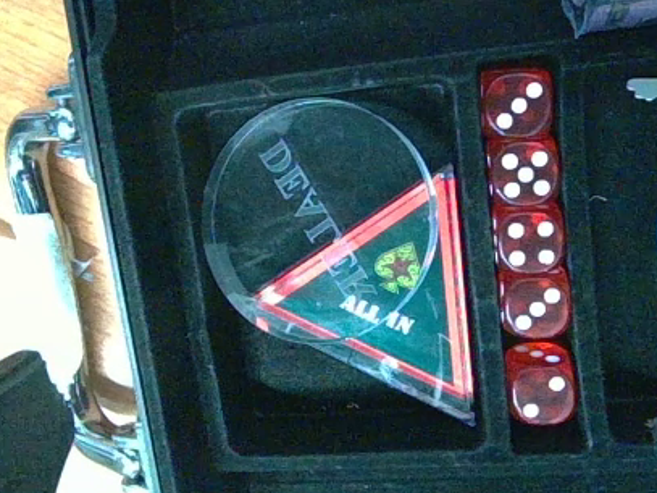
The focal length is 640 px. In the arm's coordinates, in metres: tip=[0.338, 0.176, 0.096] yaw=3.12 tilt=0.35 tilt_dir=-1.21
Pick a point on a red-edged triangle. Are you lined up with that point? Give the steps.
Red-edged triangle: at (394, 299)
Going straight down, the gripper lands at: (397, 259)
Gap right in the picture ≈ -0.001 m
Gap up in the picture ≈ -0.011 m
Picture right, in the arm's axes = (cos(yaw), sin(yaw)) = (cos(3.12), sin(3.12)) = (-1.000, 0.022)
Picture up, in the arm's axes = (-sin(yaw), cos(yaw)) = (-0.022, -1.000)
Move = gap right × picture right + gap up × picture up = -0.001 × (-1.000, 0.022) + (-0.011) × (-0.022, -1.000) = (0.001, 0.011) m
Target = tip + move = (0.338, 0.176) + (0.001, 0.011) = (0.339, 0.187) m
Length of the move = √(0.001² + 0.011²) = 0.011 m
Lined up (within 0.02 m)? 0.011 < 0.02, so yes
